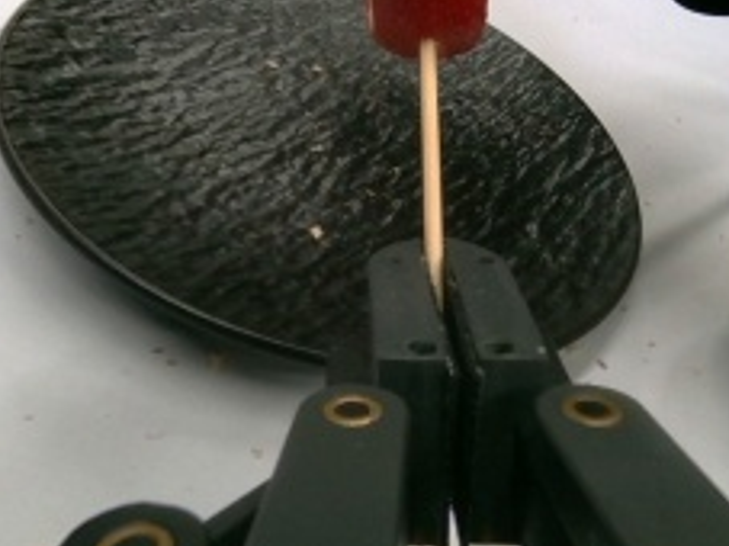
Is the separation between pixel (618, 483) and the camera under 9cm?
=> Yep
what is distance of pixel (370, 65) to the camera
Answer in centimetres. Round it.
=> Approximately 27cm.
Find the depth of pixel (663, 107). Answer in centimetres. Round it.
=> Pixel (663, 107) sits about 35cm away.
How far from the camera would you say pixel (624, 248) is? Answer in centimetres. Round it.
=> Pixel (624, 248) sits about 22cm away.
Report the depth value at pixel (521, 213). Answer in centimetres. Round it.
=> About 23cm from the camera.
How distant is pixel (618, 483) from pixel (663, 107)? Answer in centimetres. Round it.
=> They're about 33cm apart.
